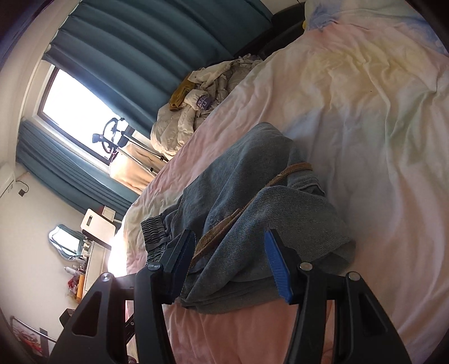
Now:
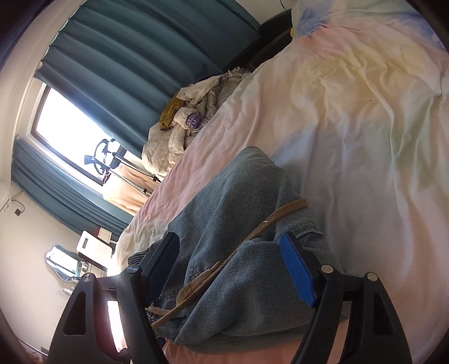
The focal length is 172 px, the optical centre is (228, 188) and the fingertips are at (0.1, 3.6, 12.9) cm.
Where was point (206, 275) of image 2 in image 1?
[227, 221]
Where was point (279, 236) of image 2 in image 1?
[291, 185]
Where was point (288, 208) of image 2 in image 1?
[297, 166]
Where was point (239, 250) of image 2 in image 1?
[258, 193]
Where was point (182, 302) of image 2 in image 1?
[202, 250]
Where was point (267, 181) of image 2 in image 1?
[279, 147]
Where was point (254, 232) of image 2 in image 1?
[269, 183]
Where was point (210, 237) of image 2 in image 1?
[230, 190]
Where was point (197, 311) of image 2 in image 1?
[217, 256]
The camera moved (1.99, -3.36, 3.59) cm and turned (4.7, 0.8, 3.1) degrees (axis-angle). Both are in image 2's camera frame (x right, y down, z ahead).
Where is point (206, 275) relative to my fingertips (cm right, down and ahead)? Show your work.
Same point in image 1: (227, 221)
Lens distortion: too large to triangulate
Estimated depth ≈ 15.7 cm
Right of the camera ≈ -2.2 cm
Down from the camera ≈ 8.8 cm
Offset = (right, down, depth) − fingertips = (-2.2, 8.8, 15.7) − (0.1, 3.6, 12.9) = (-2.3, 5.2, 2.8) cm
Would closing now pinch that exact spot? no
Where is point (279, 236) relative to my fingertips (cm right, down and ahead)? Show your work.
Same point in image 1: (291, 185)
Lens distortion: too large to triangulate
Estimated depth ≈ 14.1 cm
Right of the camera ≈ 4.4 cm
Down from the camera ≈ 4.2 cm
Offset = (right, down, depth) − fingertips = (4.4, 4.2, 14.1) − (0.1, 3.6, 12.9) = (4.3, 0.6, 1.2) cm
Would closing now pinch that exact spot? maybe
